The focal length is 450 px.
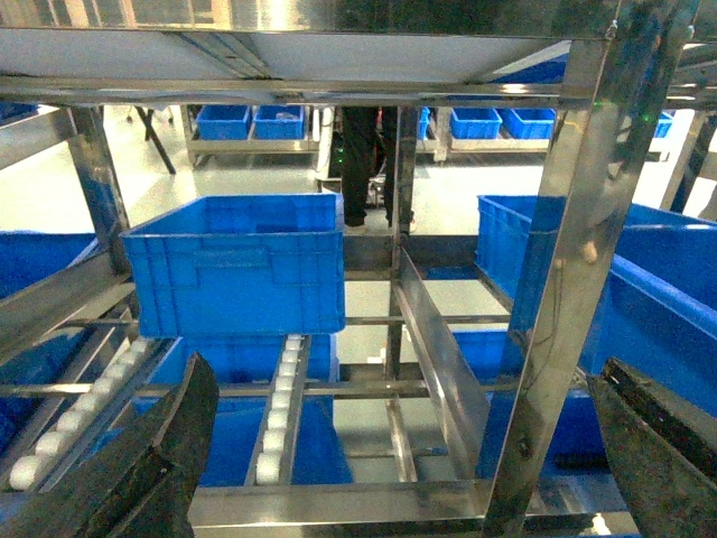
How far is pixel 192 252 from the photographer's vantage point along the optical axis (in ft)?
2.110

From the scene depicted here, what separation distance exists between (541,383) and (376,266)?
0.827m

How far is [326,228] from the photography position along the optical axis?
3.557 feet

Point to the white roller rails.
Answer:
[279,402]

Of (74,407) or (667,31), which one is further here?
(74,407)

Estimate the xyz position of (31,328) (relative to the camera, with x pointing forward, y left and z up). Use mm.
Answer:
(776, 582, -89)

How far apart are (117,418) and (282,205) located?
0.618 m

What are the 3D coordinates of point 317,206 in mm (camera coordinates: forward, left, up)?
(1062, 121, 166)

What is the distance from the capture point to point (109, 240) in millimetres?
1021

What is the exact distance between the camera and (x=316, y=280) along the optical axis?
67.6 centimetres

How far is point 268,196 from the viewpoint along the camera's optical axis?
3.485 ft

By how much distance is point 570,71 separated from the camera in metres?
0.235

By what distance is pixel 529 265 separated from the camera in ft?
0.960

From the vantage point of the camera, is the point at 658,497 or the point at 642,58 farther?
the point at 642,58

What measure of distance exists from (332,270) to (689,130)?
906mm

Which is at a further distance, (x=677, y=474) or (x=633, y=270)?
(x=633, y=270)

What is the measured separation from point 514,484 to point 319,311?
397 mm

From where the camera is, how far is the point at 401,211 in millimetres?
1049
